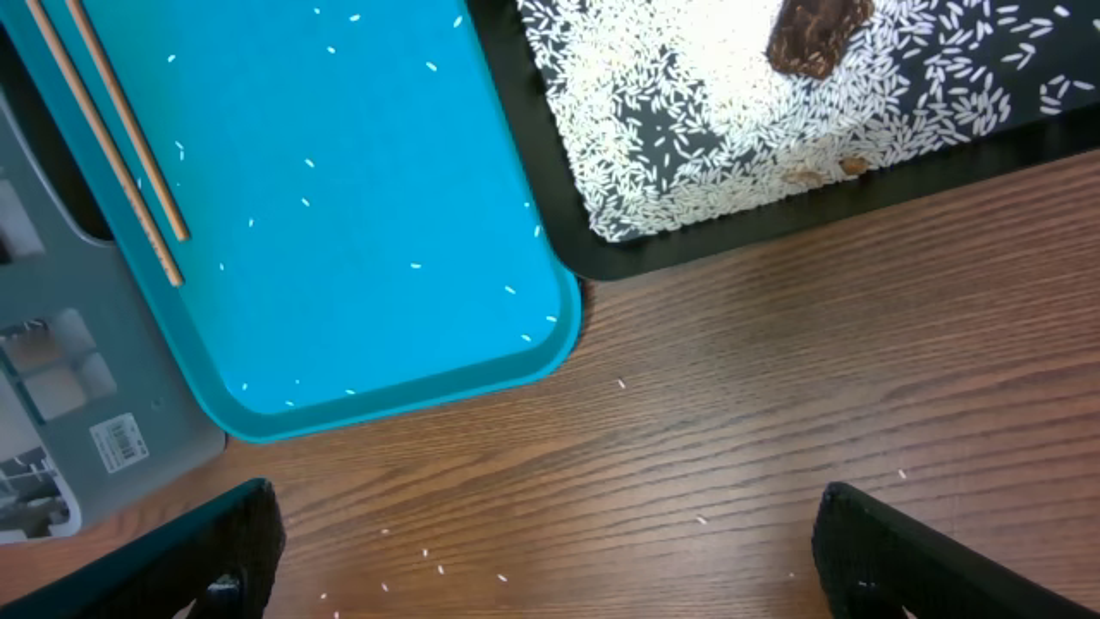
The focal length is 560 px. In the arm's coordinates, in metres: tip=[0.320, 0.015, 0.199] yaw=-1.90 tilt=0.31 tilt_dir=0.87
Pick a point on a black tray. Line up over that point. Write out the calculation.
Black tray: pixel (1063, 136)
Going straight down, the gripper lands at: (660, 262)
Error right in the image ≈ 0.147 m
Error up in the image ≈ 0.059 m
Image right, in the arm's axes = (cos(yaw), sin(yaw)) = (cos(-1.90), sin(-1.90)) = (-0.323, -0.946)
Image up, in the arm's axes = (-sin(yaw), cos(yaw)) = (0.946, -0.323)
Move = error right × image right + error up × image up = 0.147 × (-0.323, -0.946) + 0.059 × (0.946, -0.323) = (0.008, -0.158) m
New position = tip + move = (0.320, 0.015) + (0.008, -0.158) = (0.328, -0.143) m
Distance to move = √(0.008² + (-0.158)²) = 0.158 m
Lined up before moving (within 0.02 m)? 0.158 ≥ 0.02, so no
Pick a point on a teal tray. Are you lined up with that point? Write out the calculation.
Teal tray: pixel (375, 300)
Going straight down, the gripper lands at: (660, 262)
Error right in the image ≈ -0.170 m
Error up in the image ≈ -0.040 m
Image right, in the arm's axes = (cos(yaw), sin(yaw)) = (cos(-1.90), sin(-1.90)) = (-0.323, -0.946)
Image up, in the arm's axes = (-sin(yaw), cos(yaw)) = (0.946, -0.323)
Move = error right × image right + error up × image up = -0.170 × (-0.323, -0.946) + (-0.040) × (0.946, -0.323) = (0.017, 0.174) m
New position = tip + move = (0.320, 0.015) + (0.017, 0.174) = (0.337, 0.189) m
Distance to move = √(0.017² + 0.174²) = 0.175 m
Lined up (within 0.02 m)? 0.175 ≥ 0.02, so no
